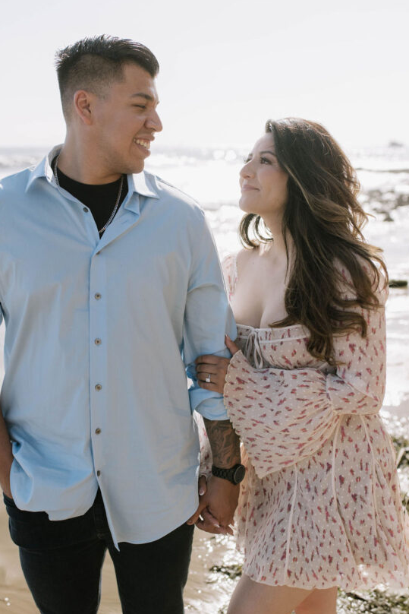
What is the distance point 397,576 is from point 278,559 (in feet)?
1.45

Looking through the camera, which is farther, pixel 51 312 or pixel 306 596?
pixel 306 596

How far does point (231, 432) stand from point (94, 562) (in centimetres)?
61

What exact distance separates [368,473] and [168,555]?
0.73m

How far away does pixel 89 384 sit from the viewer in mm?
2102

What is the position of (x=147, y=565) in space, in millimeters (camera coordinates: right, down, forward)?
(-175, 796, 2223)

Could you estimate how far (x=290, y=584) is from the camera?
7.67ft

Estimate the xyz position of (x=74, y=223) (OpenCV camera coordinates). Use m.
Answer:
(-0.38, -0.25, 2.14)

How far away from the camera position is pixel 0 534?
3.84 metres

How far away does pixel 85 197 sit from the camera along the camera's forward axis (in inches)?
88.7

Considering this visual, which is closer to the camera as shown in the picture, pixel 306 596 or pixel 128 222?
pixel 128 222

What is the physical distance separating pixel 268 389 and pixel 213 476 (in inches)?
13.8

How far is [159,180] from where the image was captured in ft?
7.71

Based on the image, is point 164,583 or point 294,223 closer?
point 164,583

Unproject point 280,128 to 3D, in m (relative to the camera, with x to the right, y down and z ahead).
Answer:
(0.28, -0.66, 2.73)

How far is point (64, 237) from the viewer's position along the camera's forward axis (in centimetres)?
210

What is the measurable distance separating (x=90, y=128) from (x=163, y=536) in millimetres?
1265

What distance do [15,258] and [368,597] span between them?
2.35 meters

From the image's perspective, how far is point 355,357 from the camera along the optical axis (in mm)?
2423

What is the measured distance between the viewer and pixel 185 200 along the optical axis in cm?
229

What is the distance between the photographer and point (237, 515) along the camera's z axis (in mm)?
2707
